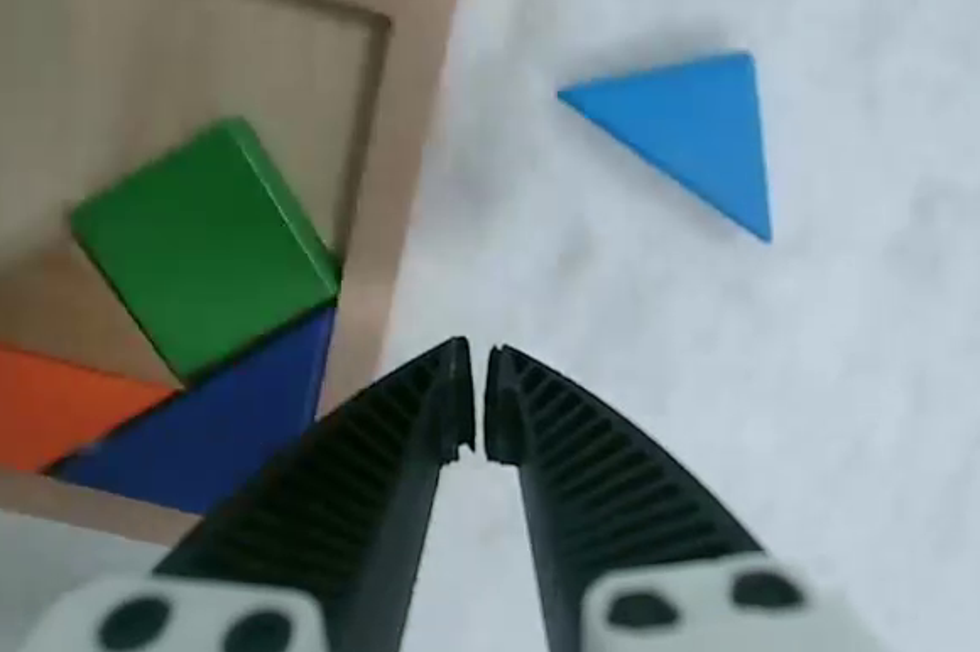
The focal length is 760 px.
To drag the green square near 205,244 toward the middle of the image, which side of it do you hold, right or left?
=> Right
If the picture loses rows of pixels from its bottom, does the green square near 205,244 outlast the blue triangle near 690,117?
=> No
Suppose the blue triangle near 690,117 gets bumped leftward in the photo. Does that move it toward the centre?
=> Yes
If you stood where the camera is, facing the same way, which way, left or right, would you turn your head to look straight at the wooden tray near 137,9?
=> Left
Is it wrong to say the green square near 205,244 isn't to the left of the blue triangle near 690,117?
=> Yes
